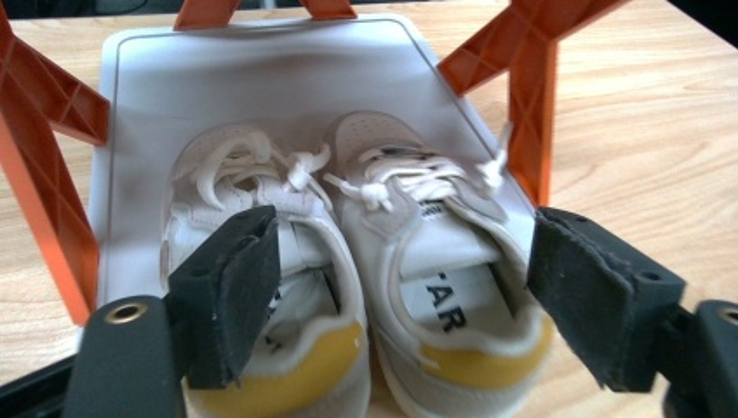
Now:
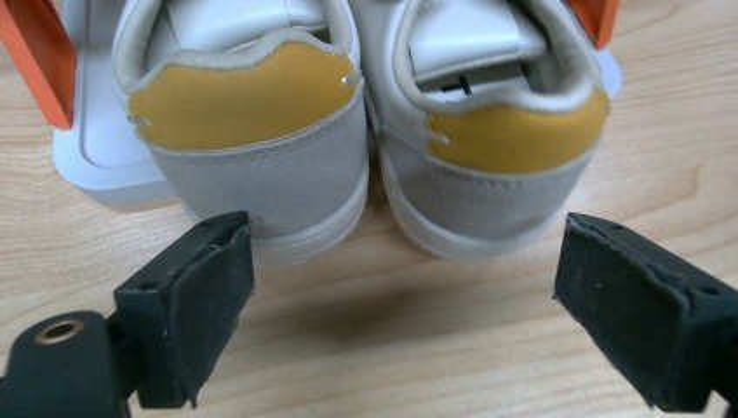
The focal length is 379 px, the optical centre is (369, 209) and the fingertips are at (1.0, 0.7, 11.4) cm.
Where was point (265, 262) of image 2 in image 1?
out of view
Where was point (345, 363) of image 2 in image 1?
out of view
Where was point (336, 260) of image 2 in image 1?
out of view
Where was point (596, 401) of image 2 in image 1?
out of view
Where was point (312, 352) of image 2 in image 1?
out of view
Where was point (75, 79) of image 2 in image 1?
[98, 275]
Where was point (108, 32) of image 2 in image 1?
[129, 225]
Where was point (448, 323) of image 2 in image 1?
out of view
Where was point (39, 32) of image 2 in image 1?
[70, 238]
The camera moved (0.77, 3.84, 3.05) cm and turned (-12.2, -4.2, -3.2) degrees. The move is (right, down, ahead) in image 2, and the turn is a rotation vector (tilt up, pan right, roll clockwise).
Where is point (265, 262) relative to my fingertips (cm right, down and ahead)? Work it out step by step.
In image 1: out of view, so can't triangulate
Estimated depth ~ 10.7 cm
Right of the camera = (x - centre x) * depth / focal length = (265 - 369) * 10.7 / 379 = -2.9 cm
Down from the camera = (y - centre y) * depth / focal length = (262 - 209) * 10.7 / 379 = 1.5 cm
Offset = (right, down, depth) - fingertips = (-2.9, 1.5, 10.7) - (1.0, 0.7, 11.4) = (-3.9, 0.8, -0.7) cm
Would the fingertips close on that exact spot? maybe
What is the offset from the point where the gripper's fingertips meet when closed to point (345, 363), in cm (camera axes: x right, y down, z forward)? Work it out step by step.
In image 1: out of view, so can't triangulate
Estimated depth ~ 12.9 cm
Right of the camera = (x - centre x) * depth / focal length = (345 - 369) * 12.9 / 379 = -0.8 cm
Down from the camera = (y - centre y) * depth / focal length = (363 - 209) * 12.9 / 379 = 5.2 cm
Offset = (right, down, depth) - fingertips = (-0.8, 5.2, 12.9) - (1.0, 0.7, 11.4) = (-1.8, 4.5, 1.5) cm
Would the fingertips close on that exact spot? no
